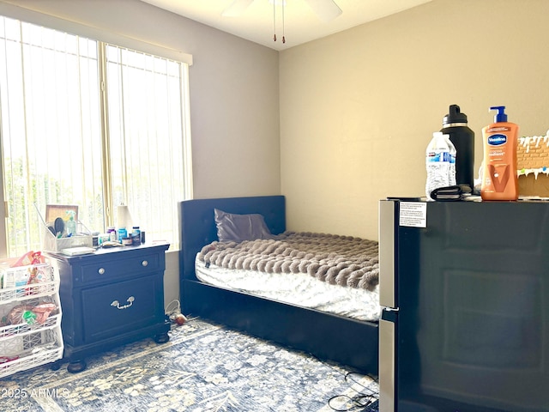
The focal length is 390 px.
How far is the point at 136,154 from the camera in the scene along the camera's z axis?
310cm

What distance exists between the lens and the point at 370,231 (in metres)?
3.63

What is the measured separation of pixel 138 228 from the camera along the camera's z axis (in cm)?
282

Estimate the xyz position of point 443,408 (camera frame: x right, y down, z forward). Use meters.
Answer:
(0.48, 0.57, 1.10)

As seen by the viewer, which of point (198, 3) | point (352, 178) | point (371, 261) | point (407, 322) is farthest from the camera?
point (352, 178)

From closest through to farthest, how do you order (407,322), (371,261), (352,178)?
(407,322)
(371,261)
(352,178)

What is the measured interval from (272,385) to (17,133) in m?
2.19

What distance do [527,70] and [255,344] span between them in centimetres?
269

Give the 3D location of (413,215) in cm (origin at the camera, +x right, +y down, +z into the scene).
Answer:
(40, 3, 114)

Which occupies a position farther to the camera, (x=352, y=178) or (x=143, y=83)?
(x=352, y=178)

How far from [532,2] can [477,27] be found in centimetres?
36

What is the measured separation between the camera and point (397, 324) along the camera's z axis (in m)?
1.18

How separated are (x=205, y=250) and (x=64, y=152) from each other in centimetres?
127

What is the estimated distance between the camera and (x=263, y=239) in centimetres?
366

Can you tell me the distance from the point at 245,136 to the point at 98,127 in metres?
1.48

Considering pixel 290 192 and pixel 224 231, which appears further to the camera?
pixel 290 192

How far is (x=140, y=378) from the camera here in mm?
2211

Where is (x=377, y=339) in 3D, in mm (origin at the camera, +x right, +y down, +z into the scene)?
(560, 728, 2127)

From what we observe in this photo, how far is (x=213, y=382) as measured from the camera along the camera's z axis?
216cm

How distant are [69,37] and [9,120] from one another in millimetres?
723

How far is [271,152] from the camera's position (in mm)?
4242

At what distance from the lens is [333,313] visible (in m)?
2.35

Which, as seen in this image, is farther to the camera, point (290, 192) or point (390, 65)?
point (290, 192)
